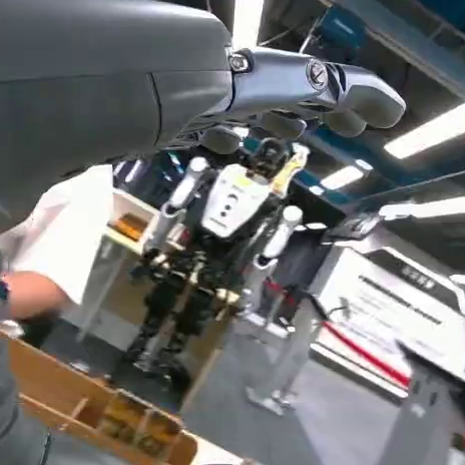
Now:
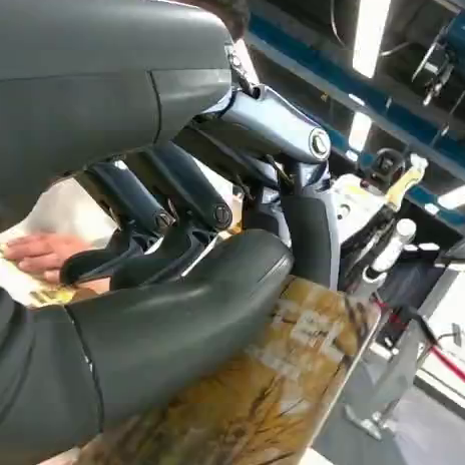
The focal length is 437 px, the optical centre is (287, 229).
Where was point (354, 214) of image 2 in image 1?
[242, 204]
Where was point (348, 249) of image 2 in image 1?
[238, 238]
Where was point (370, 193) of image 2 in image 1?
[256, 183]
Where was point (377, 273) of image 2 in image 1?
[268, 259]
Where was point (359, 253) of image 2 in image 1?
[249, 241]
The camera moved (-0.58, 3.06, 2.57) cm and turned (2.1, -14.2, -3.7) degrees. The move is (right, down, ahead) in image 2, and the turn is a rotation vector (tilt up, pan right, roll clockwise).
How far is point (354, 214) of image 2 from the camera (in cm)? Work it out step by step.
Same point in image 1: (242, 204)
Lens distortion: small
With the camera's turn undone = (242, 204) rotated by (-2.1, 14.2, 3.7) degrees = (352, 221)
Disparity in y = 221 − 214 = 7 px, too small to triangulate
Depth ≈ 208.5 cm
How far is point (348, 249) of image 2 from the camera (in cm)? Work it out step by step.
Same point in image 1: (238, 238)
Lens distortion: small
With the camera's turn undone = (238, 238) rotated by (-2.1, 14.2, 3.7) degrees = (346, 254)
Disparity in y = 254 − 249 = 5 px, too small to triangulate
Depth ≈ 211.8 cm
